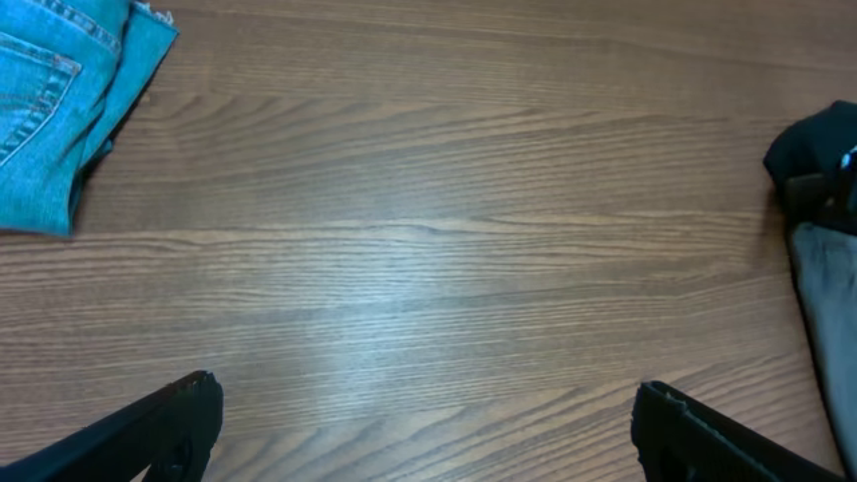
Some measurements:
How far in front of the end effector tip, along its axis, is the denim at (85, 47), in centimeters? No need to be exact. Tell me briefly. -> Still 28cm.
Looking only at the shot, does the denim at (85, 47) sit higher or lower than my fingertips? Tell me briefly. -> In the shot, the denim at (85, 47) appears higher than the fingertips.
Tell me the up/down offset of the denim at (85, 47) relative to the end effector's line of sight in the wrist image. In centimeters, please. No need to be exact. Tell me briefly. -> The denim at (85, 47) is 6cm up.
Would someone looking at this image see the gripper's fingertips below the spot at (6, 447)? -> No.
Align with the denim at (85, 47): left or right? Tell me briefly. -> Left, judging by the image.
